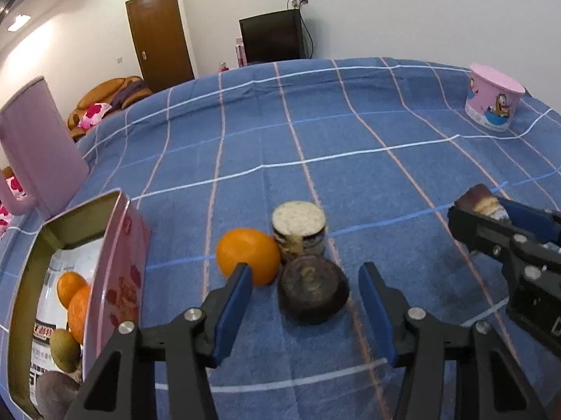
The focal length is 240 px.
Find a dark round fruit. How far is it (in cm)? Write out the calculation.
Location: (313, 288)
Opposite edges: (284, 268), (338, 311)
Span in the image = √((338 − 284)² + (311 − 268)²) = 69 px
Real span ≈ 3.6 cm
Distance from the camera = focal length × real span ÷ span in the image = 240 × 3.6 ÷ 69 = 12.5 cm
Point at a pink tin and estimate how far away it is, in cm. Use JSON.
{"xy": [493, 98], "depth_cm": 24.0}
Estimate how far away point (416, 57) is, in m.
0.895
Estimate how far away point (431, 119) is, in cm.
28.7
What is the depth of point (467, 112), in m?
0.305
